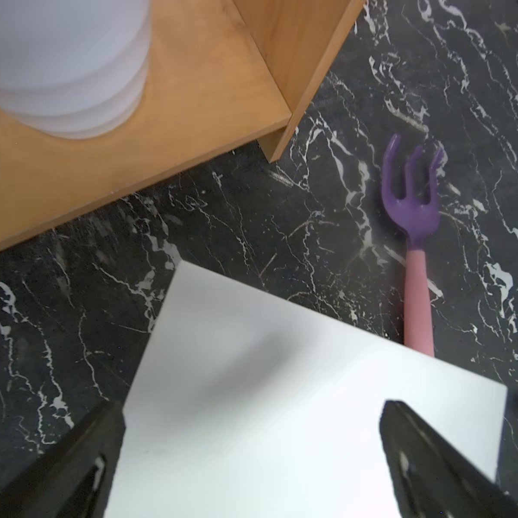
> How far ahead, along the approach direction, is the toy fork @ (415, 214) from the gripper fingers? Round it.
23 centimetres more.
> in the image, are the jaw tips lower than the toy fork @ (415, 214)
Yes.
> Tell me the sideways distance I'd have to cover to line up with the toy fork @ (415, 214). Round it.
Best guess: 17 centimetres to the right.
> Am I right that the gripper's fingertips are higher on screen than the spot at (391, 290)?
No.
